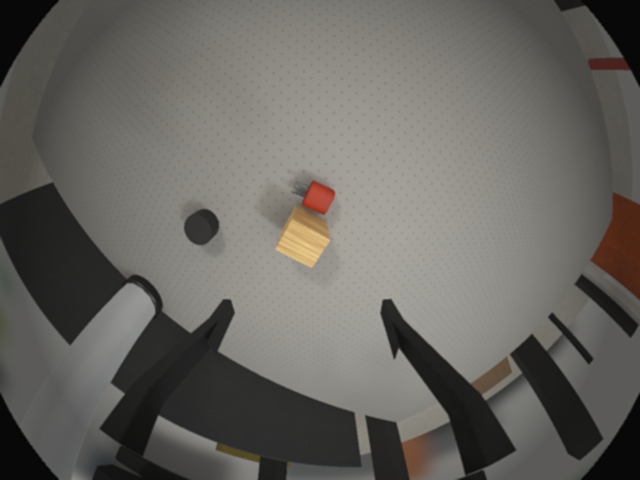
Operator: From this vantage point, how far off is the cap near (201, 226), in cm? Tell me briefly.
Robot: 24.0 centimeters or so.
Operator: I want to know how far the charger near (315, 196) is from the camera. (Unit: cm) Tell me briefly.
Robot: Looks like 22.8 centimeters.
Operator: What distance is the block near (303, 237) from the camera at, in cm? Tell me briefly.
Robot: Around 21.6 centimeters.
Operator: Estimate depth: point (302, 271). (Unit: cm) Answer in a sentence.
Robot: That's 29.6 centimeters.
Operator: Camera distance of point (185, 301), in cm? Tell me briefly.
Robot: Somewhere near 31.7 centimeters.
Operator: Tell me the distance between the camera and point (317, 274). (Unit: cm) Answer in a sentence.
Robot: The depth is 29.8 centimeters.
